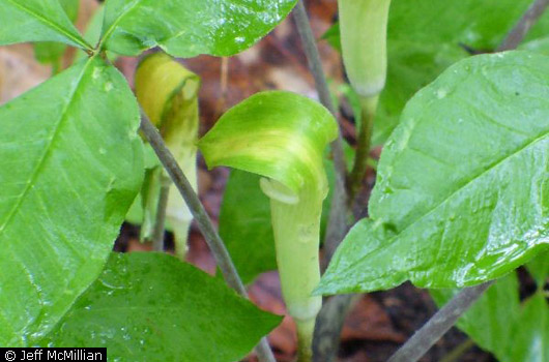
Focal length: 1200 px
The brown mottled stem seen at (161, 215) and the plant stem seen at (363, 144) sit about 8.1 cm from each other.
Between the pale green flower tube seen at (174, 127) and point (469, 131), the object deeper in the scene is the pale green flower tube seen at (174, 127).
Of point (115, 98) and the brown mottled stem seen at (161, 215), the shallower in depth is point (115, 98).
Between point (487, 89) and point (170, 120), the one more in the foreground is point (487, 89).
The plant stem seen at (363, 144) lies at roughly 45.7 cm from the camera.
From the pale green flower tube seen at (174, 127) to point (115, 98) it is 9.0 cm.
